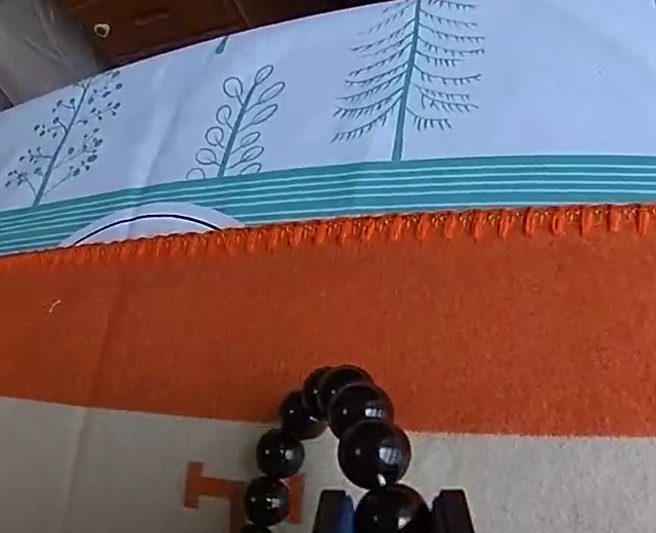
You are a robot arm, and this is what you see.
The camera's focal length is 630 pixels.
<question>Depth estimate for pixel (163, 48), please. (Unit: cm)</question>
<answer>119</answer>
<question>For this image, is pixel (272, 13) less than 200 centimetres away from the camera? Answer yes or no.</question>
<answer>Yes</answer>
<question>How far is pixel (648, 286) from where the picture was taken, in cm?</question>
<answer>18</answer>
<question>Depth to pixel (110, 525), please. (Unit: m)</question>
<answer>0.21</answer>
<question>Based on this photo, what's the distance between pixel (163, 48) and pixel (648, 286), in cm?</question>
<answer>119</answer>
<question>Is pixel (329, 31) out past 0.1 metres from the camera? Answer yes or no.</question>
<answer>Yes</answer>
